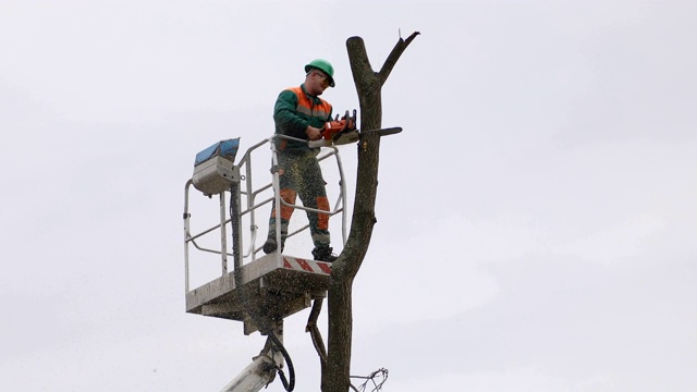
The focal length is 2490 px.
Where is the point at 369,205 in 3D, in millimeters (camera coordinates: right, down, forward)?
(151, 66, 17719)

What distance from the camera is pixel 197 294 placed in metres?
21.0

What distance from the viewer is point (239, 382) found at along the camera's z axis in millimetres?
19469

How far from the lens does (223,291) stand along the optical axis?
20.3 meters

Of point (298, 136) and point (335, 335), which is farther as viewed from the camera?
point (298, 136)

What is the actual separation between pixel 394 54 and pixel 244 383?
9.73 ft

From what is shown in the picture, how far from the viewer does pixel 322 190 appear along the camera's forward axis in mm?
21109

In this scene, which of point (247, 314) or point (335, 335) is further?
point (247, 314)

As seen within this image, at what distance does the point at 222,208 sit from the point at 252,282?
1667 millimetres

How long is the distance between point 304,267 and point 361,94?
180 centimetres

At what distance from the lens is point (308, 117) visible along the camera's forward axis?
20.8 m

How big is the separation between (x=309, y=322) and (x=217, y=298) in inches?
41.1

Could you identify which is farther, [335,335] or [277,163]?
[277,163]

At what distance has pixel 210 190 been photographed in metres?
21.2

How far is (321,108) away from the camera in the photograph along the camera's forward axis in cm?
2102

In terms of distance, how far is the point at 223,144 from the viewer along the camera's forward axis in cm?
2098

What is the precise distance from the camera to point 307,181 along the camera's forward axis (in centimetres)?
2094

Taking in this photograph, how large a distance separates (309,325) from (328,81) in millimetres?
2435

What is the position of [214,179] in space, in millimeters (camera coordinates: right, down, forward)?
(-1129, -142, 20906)

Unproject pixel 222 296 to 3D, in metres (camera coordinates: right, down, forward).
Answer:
(-1.03, 0.82, 20.37)

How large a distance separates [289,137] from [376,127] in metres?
2.03
